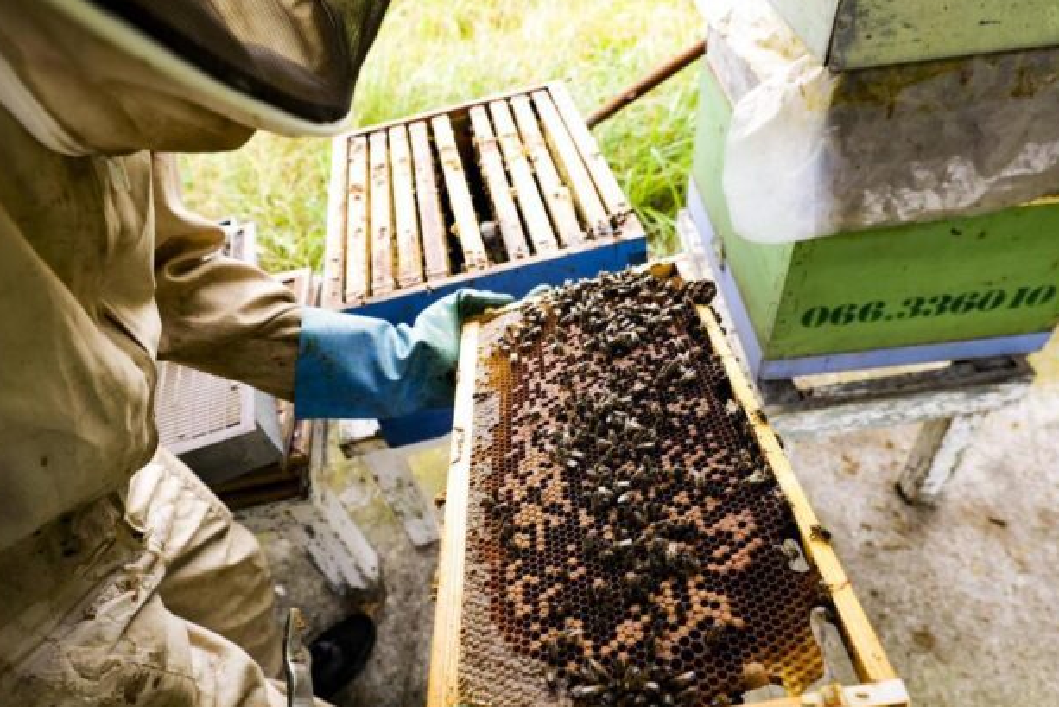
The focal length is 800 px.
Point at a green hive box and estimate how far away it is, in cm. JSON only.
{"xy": [899, 275], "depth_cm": 90.0}
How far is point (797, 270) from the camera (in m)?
0.877
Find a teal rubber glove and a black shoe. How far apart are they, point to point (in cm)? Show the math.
Teal rubber glove: pixel (382, 360), depth ≈ 93.2 cm
Black shoe: pixel (341, 654), depth ≈ 121.5 cm
Offset in the image plane ≈ 45.4 cm
Depth offset = 121.5 − 93.2 = 28.3 cm
Straight-line distance = √(offset in the image plane² + depth offset²) = √(45.4² + 28.3²) = 53.5 cm
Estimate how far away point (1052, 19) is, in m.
0.694
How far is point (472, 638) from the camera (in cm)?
66.9
